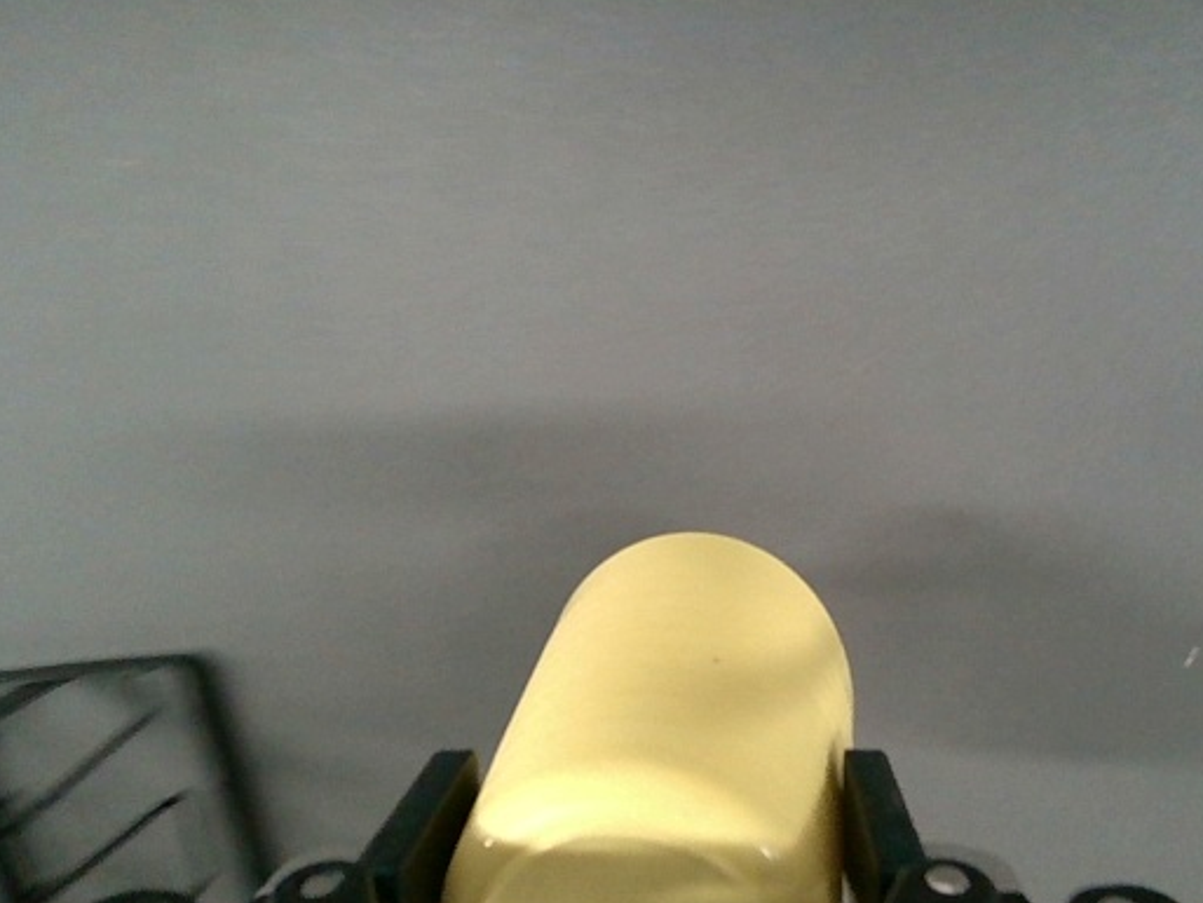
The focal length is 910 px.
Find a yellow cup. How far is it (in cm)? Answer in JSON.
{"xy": [643, 880], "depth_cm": 12.2}
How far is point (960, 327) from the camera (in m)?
0.27
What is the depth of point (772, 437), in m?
0.29
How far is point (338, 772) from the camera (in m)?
0.36
